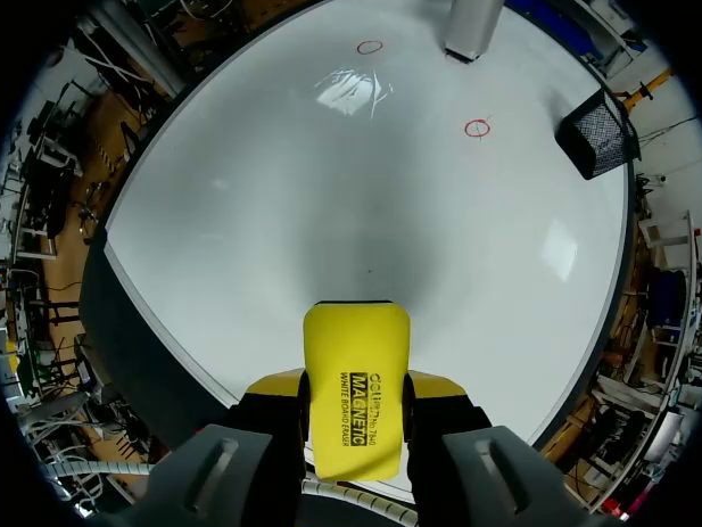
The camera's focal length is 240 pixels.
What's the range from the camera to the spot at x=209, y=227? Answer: Its depth is about 18.2 cm.
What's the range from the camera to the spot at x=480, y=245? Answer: Its depth is about 17.5 cm.
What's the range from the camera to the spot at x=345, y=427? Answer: Its depth is about 8.7 cm.
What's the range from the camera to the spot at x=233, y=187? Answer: Its depth is about 18.4 cm.
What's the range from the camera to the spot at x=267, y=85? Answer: Its depth is about 19.1 cm.
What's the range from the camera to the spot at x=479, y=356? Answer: Its depth is about 16.9 cm.
